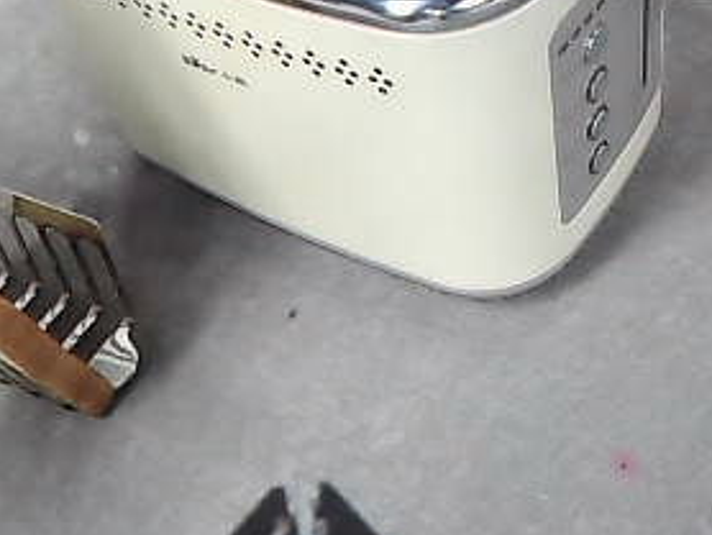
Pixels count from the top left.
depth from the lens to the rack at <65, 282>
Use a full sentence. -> The picture puts the rack at <65, 282> at a depth of 54.2 cm.
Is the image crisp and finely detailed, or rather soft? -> It is rather soft, with fine details such as the small lettering blurred.
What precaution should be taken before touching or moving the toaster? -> Make sure it is switched off, unplugged and cool before touching or moving it.
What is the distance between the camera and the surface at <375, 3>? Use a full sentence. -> The camera is separated from the surface at <375, 3> by 36.5 cm.
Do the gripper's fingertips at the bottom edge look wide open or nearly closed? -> They look nearly closed, with only a narrow gap between the tips.
